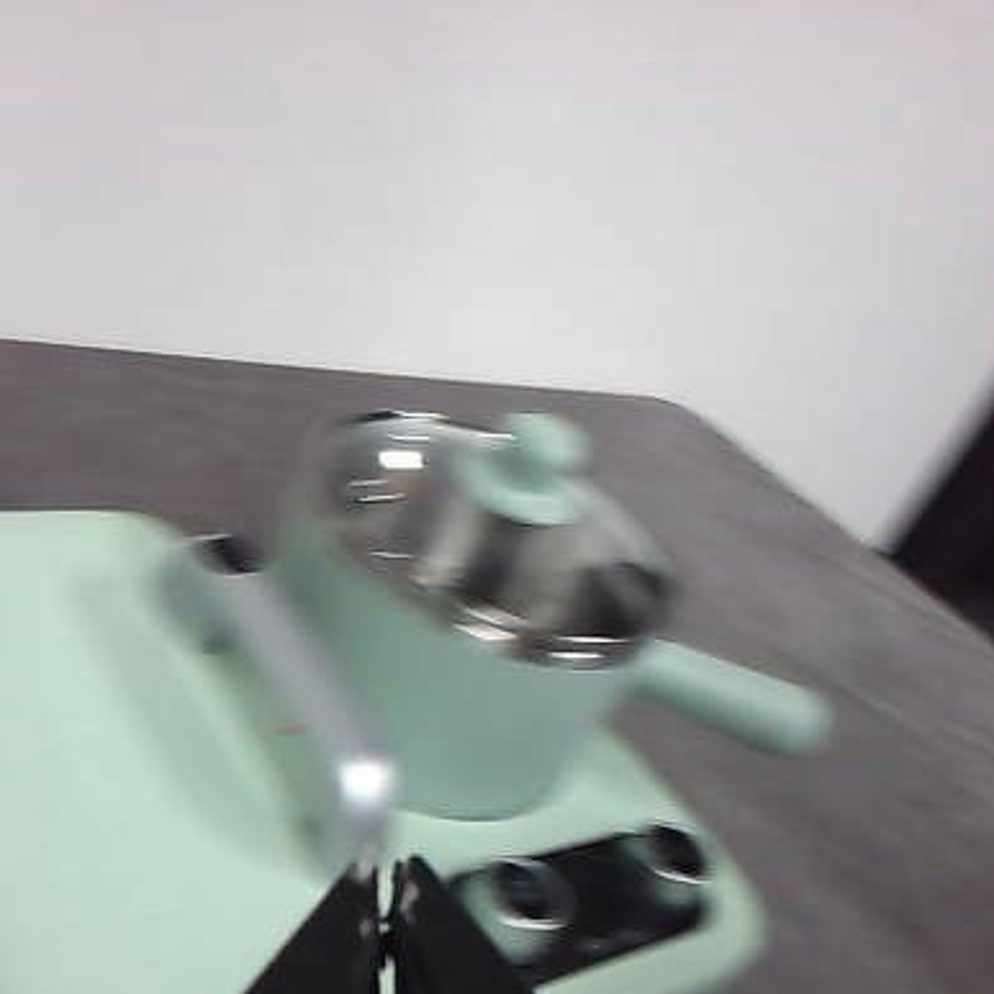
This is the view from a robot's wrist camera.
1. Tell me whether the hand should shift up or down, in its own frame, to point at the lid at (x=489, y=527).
Move the gripper down.
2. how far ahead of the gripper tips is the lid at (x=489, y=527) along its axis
Roughly 320 millimetres ahead of the tips.
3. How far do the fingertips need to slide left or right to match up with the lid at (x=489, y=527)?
Looks like 38 millimetres right.
